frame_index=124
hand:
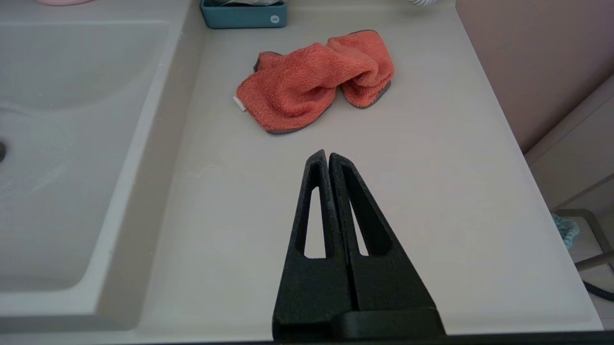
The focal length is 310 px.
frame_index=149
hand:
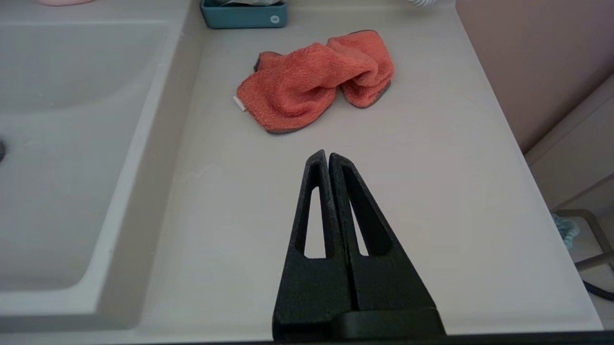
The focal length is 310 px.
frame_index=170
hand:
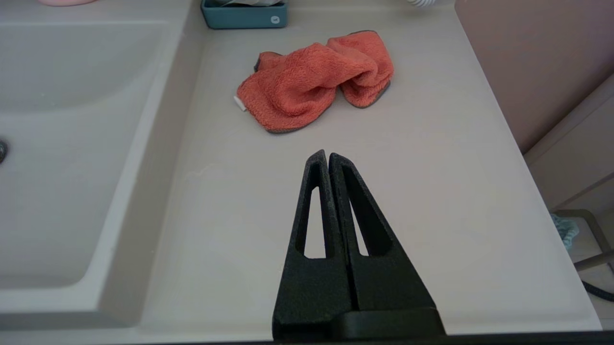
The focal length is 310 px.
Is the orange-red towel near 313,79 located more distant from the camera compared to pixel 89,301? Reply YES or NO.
YES
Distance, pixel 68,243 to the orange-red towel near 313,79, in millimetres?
Roughly 312 millimeters.
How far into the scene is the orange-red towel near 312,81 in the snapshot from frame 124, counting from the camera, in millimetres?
Maybe 320 millimeters.
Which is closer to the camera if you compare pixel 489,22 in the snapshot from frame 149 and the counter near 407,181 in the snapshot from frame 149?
The counter near 407,181 in the snapshot from frame 149 is nearer.
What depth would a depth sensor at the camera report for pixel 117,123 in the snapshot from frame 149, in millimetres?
Close to 404 millimeters.
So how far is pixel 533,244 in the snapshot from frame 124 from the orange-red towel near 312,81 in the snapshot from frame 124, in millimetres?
My estimate is 267 millimeters.
